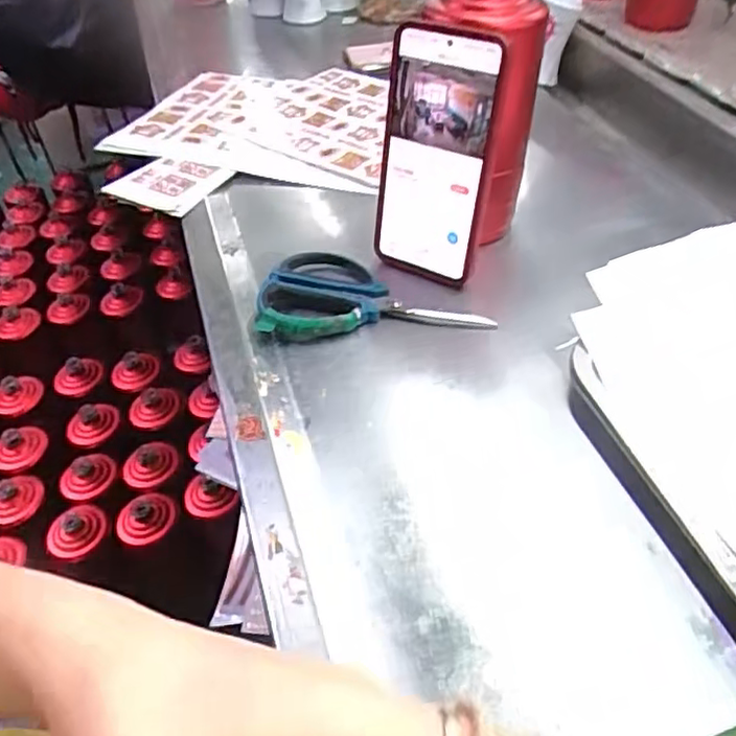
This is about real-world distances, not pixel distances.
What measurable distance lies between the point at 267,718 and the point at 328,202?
520 mm

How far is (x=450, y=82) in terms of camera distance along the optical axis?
449mm

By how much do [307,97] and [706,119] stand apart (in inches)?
16.33

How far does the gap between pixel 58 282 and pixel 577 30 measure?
3.176 ft

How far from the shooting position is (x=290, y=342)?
46.4cm

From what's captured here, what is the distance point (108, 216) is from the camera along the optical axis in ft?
4.62

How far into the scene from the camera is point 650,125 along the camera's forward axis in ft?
2.32

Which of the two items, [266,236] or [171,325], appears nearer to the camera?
[266,236]

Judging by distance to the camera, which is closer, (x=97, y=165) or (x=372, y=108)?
(x=372, y=108)

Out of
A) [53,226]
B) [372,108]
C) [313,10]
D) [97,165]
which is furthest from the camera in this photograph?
[97,165]

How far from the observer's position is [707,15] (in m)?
0.84

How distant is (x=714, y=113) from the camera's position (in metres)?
0.65

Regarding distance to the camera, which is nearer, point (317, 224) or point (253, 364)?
point (253, 364)

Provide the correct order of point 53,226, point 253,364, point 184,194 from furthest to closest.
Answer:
point 53,226 > point 184,194 > point 253,364

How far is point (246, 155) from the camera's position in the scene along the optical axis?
660 millimetres

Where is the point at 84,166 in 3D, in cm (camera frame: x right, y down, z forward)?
(-72.7, -51.6, 174.4)

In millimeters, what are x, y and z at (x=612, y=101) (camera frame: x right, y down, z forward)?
(276, -300, 768)

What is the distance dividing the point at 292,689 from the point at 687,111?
691 millimetres

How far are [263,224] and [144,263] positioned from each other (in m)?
0.87

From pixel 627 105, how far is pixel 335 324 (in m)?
0.49

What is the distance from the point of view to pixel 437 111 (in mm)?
462

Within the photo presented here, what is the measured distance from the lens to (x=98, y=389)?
1.08 meters

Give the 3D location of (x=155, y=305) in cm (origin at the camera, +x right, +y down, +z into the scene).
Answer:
(-38.3, -11.2, 122.5)
